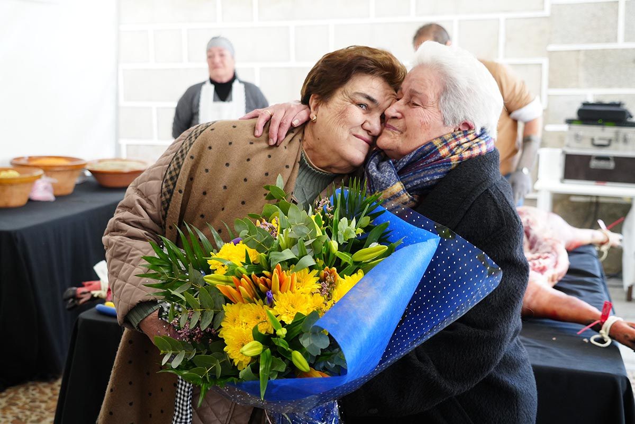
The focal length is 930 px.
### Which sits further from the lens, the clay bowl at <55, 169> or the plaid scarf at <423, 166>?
The clay bowl.

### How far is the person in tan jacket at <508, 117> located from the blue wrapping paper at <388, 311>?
~2.37 meters.

